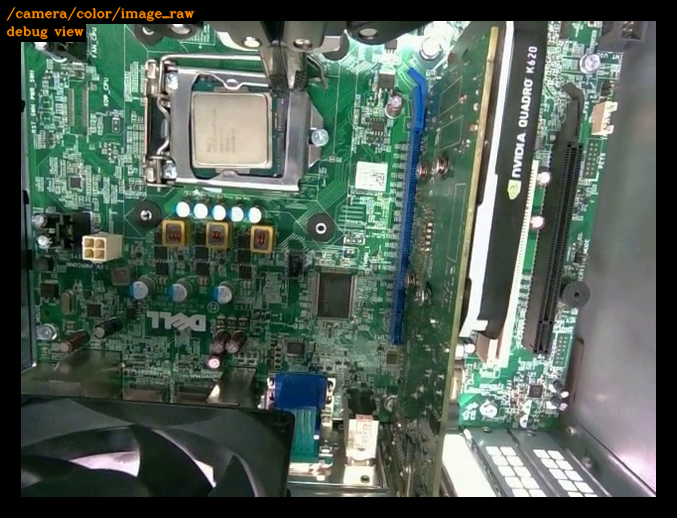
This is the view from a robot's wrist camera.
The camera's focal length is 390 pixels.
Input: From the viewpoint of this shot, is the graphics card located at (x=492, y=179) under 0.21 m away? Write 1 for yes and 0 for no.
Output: 1
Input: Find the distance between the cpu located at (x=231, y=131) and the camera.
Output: roughly 0.159 m
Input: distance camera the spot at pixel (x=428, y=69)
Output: roughly 0.160 m
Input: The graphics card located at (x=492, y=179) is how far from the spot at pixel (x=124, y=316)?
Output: roughly 0.162 m
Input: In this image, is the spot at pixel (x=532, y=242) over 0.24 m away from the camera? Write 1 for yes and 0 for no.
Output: 0
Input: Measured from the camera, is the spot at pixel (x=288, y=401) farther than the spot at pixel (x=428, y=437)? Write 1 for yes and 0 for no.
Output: 1
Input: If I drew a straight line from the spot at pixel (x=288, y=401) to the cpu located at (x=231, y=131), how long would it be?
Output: roughly 0.111 m
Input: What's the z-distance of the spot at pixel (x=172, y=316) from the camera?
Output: roughly 0.175 m
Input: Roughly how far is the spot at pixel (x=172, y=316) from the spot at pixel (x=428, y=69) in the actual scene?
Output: roughly 0.153 m
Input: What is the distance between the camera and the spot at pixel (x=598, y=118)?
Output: roughly 0.159 m
